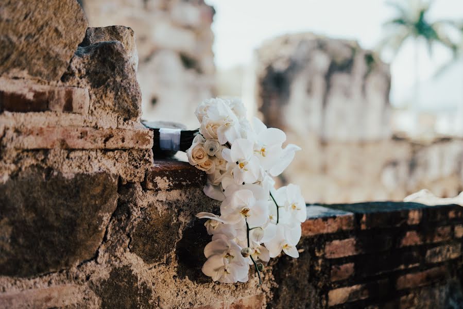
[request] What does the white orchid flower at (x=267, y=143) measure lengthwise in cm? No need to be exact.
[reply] 10 centimeters.
